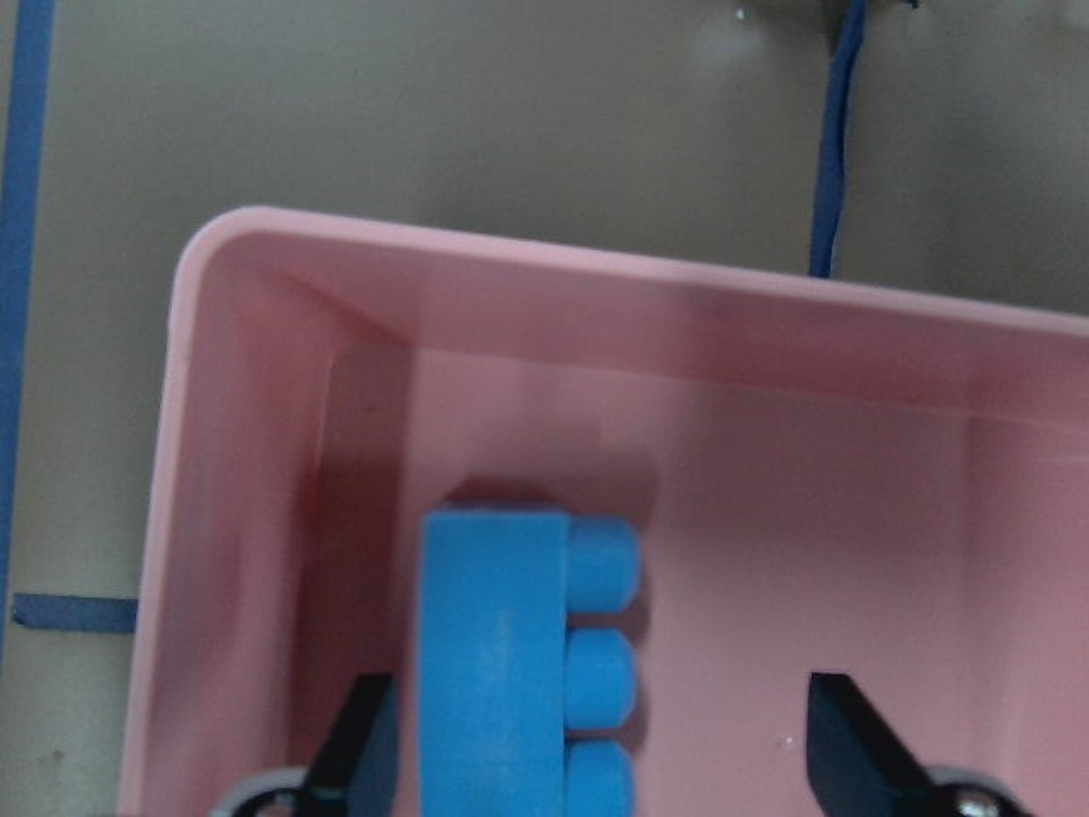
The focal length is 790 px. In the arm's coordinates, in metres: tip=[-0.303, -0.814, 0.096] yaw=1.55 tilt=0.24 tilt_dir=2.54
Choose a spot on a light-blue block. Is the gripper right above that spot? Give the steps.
Light-blue block: pixel (513, 679)
Spot straight below the gripper: (571, 642)
Gap right in the image ≈ -0.016 m
Gap up in the image ≈ -0.008 m
Image right, in the arm's axes = (cos(yaw), sin(yaw)) = (cos(1.55), sin(1.55)) = (0.021, 1.000)
Image up, in the arm's axes = (-sin(yaw), cos(yaw)) = (-1.000, 0.021)
Move = gap right × image right + gap up × image up = -0.016 × (0.021, 1.000) + (-0.008) × (-1.000, 0.021) = (0.008, -0.016) m
Goal = tip + move = (-0.303, -0.814) + (0.008, -0.016) = (-0.295, -0.830) m
Distance to move = √(0.008² + (-0.016)²) = 0.018 m
Lined up (within 0.02 m)? 0.018 < 0.02, so yes
